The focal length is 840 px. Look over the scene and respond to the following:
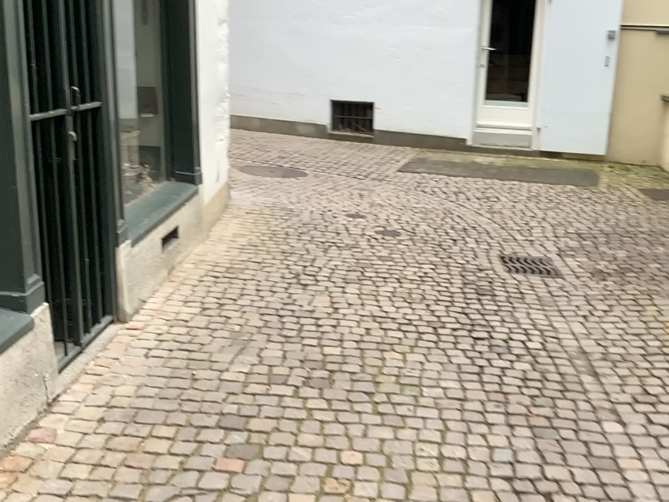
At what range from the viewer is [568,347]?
4.39 metres

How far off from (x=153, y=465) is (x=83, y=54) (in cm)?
173

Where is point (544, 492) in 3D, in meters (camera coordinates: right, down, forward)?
(0.74, 0.85, 2.90)

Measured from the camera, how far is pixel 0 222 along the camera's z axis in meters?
3.01

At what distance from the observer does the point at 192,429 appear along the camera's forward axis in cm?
320

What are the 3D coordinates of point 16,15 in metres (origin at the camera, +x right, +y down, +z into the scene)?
(-1.08, -0.80, 2.92)

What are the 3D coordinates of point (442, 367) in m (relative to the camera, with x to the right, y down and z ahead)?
(0.52, 0.56, 4.02)

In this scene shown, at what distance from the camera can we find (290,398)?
11.6ft

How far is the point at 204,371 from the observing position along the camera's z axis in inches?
148

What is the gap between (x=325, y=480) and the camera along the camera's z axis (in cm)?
289

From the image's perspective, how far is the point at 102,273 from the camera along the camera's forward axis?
3879 mm

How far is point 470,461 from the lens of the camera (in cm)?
309

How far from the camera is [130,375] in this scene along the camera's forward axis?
3.67 m
